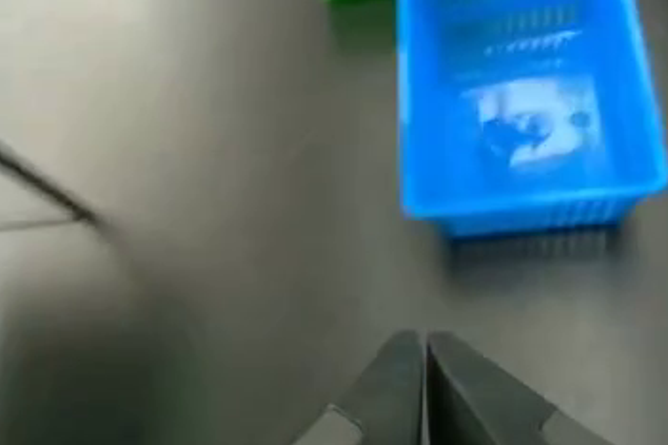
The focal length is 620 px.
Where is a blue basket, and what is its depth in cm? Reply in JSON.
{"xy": [533, 147], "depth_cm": 34.1}
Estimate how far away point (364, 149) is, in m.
0.370
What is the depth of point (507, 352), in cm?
30.4
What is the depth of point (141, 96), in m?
0.433
